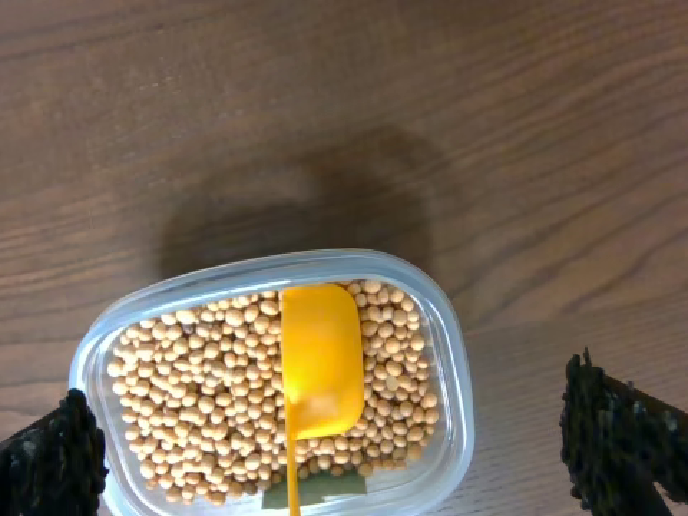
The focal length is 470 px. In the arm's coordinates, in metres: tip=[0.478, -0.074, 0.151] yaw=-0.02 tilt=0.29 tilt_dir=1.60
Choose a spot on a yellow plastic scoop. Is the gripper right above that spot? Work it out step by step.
Yellow plastic scoop: pixel (320, 343)
Going straight down, the gripper lands at: (319, 311)
Error right in the picture ≈ 0.000 m
Error up in the picture ≈ -0.012 m
Picture right, in the arm's axes = (cos(yaw), sin(yaw)) = (cos(-0.02), sin(-0.02)) = (1.000, -0.020)
Picture up, in the arm's axes = (-sin(yaw), cos(yaw)) = (0.020, 1.000)
Move = error right · picture right + error up · picture up = 0.000 · (1.000, -0.020) + (-0.012) · (0.020, 1.000) = (0.000, -0.012) m
New position = tip + move = (0.478, -0.074) + (0.000, -0.012) = (0.478, -0.086) m
Distance to move = √(0.000² + (-0.012)²) = 0.012 m
Lined up (within 0.02 m)? 0.012 < 0.02, so yes
